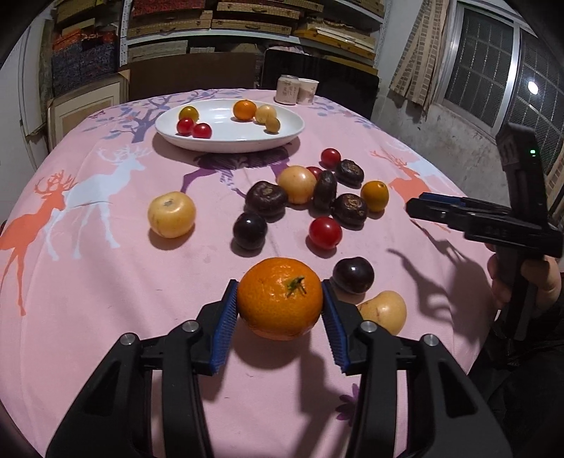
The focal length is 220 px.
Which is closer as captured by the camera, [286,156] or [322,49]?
[286,156]

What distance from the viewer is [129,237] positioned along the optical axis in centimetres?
16.2

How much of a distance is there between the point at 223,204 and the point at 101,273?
0.450 feet

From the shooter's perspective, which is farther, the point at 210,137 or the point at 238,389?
the point at 210,137

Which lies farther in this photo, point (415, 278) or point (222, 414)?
point (415, 278)

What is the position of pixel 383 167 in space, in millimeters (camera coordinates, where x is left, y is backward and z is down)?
(-192, -353, -119)

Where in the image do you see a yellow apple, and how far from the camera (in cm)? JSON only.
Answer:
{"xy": [171, 214], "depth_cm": 15.9}

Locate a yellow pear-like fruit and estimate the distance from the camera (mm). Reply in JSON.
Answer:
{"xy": [383, 311], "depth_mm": 118}

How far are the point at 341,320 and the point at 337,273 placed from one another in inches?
3.19

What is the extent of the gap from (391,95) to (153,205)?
77.07 inches

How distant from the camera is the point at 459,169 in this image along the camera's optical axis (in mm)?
1055

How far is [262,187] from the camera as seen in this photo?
0.21m

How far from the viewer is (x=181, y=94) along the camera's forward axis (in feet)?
1.76

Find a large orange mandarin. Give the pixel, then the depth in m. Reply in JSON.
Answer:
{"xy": [280, 298], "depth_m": 0.098}

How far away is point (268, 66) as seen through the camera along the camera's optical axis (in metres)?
1.08

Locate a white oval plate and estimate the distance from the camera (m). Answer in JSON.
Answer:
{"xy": [282, 139], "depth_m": 0.278}

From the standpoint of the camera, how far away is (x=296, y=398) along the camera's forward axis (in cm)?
10.2

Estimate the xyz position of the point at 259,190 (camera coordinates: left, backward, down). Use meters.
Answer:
(0.019, -0.210, -0.041)

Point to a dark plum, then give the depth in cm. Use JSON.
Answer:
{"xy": [353, 275], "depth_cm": 15.3}

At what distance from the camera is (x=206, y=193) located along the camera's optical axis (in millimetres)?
225

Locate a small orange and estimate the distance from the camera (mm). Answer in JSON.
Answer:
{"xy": [374, 196], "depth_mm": 234}

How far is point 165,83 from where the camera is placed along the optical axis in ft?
3.19

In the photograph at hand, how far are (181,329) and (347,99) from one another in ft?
6.02
